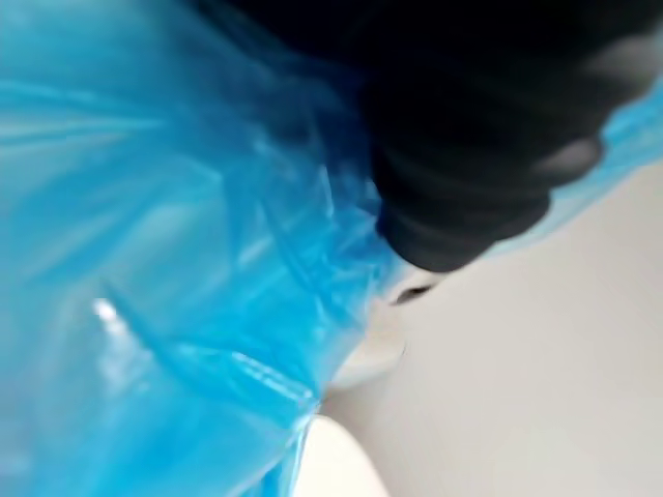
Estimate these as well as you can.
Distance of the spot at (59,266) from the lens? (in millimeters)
I'd say 181 mm.
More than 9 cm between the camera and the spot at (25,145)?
Yes
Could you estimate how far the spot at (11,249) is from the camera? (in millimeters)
Somewhere near 170 mm.
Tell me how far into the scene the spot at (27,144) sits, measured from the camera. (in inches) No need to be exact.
I'd say 7 in.
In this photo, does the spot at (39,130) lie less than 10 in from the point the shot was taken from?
Yes
